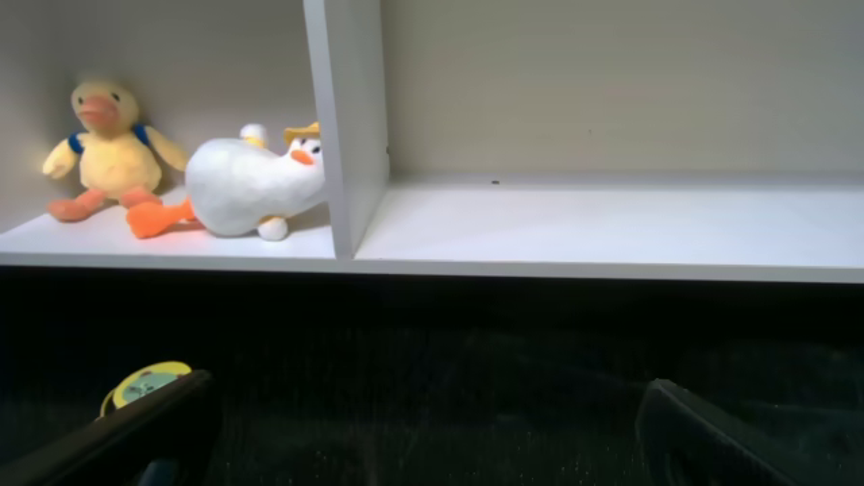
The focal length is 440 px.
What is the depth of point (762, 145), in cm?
44.4
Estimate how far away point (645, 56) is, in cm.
41.7
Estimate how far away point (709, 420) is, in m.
0.078
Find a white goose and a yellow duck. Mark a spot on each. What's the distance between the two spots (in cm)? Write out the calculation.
White goose: pixel (250, 182), depth ≈ 33.4 cm
Yellow duck: pixel (97, 135), depth ≈ 40.1 cm
Gap in the image plane ≈ 17.6 cm
Depth gap = 40.1 − 33.4 = 6.7 cm
Distance = √(gap in the image plane² + depth gap²) = √(17.6² + 6.7²) = 18.8 cm
